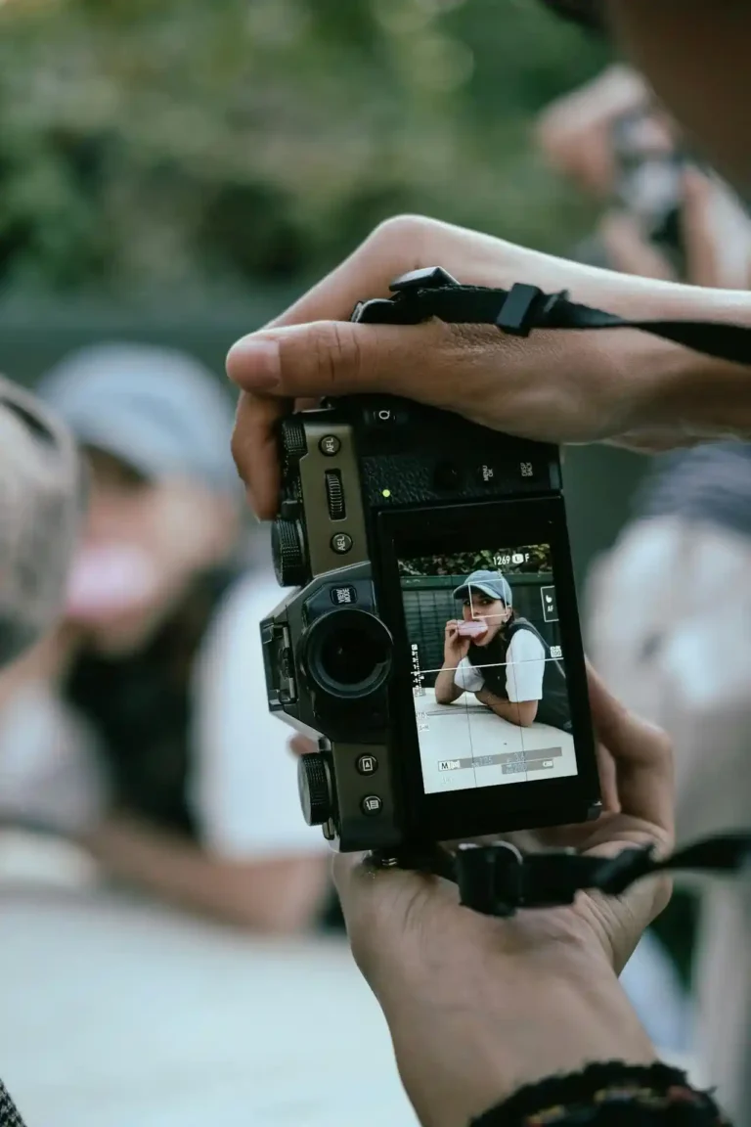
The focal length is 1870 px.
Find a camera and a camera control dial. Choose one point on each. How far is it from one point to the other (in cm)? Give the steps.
Camera: at (426, 629), depth ≈ 49.1 cm
Camera control dial: at (314, 788), depth ≈ 49.6 cm
Offset across the image ≈ 5.2 cm
Depth offset = 49.6 - 49.1 = 0.5 cm
Straight-line distance = √(offset across the image² + depth offset²) = √(5.2² + 0.5²) = 5.2 cm
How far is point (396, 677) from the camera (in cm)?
49.1
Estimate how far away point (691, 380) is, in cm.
54.4
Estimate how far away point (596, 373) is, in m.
0.529
